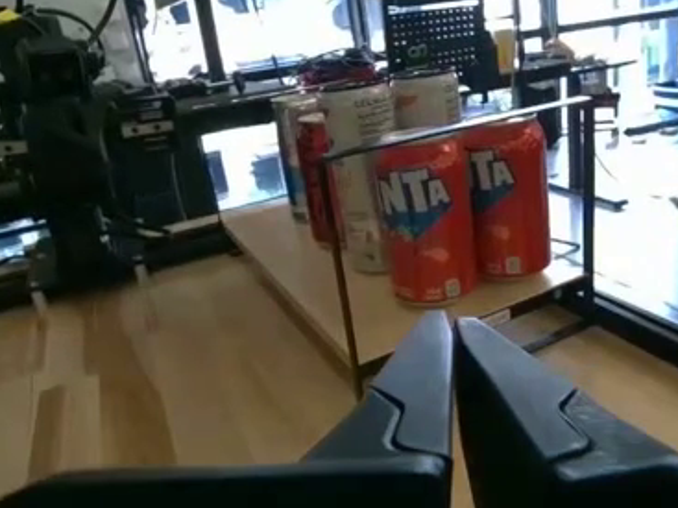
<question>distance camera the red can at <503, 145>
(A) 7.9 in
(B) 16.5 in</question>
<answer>(B)</answer>
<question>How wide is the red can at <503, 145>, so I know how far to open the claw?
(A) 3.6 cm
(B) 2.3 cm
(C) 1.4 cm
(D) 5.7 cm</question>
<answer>(D)</answer>
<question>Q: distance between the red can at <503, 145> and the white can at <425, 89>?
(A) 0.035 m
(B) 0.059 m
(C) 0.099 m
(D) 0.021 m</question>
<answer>(C)</answer>
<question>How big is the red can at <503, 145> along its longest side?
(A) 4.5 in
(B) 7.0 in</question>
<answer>(A)</answer>
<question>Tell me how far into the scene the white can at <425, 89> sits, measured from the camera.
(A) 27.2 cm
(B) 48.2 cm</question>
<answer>(B)</answer>
